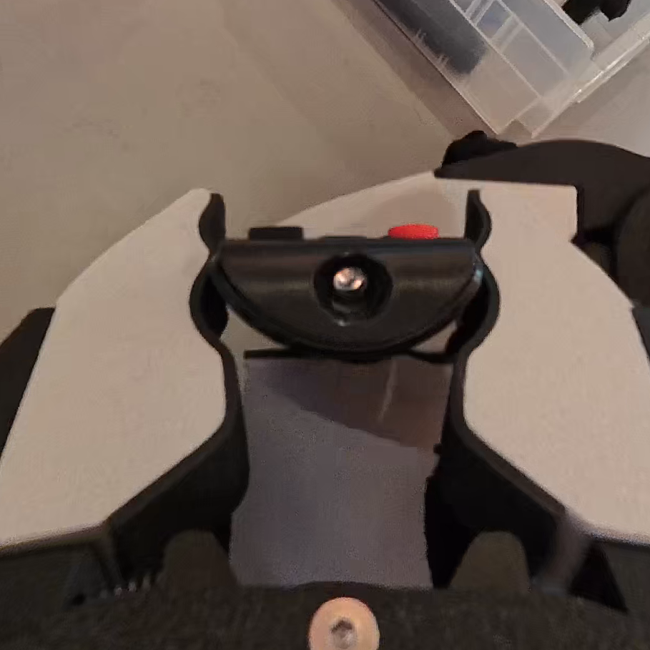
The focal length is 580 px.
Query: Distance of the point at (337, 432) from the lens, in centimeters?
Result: That's 29.2 centimeters.
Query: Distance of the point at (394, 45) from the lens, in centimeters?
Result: That's 37.1 centimeters.
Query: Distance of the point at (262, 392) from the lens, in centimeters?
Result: That's 28.6 centimeters.
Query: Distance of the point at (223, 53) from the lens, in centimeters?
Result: That's 32.7 centimeters.
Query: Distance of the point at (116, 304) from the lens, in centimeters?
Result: That's 9.3 centimeters.
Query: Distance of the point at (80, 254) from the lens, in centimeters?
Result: That's 27.5 centimeters.
